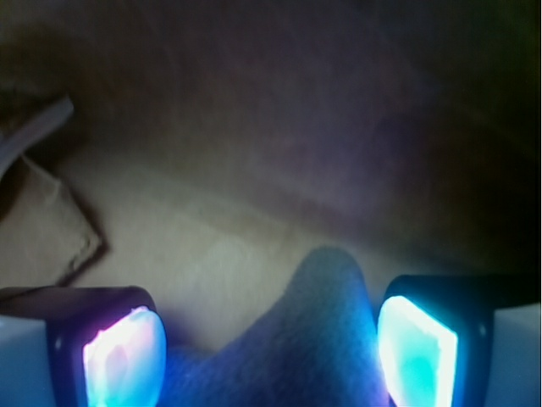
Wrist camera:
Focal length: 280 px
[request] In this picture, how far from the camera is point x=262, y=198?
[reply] 8.7cm
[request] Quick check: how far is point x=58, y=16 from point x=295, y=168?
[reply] 7.3cm
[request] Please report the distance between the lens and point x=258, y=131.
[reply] 7.8cm
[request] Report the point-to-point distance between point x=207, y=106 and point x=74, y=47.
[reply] 4.0cm
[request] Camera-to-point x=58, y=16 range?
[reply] 6.3cm
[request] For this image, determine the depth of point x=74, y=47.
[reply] 7.2cm
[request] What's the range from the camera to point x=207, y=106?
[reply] 7.7cm
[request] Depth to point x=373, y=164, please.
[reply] 7.3cm
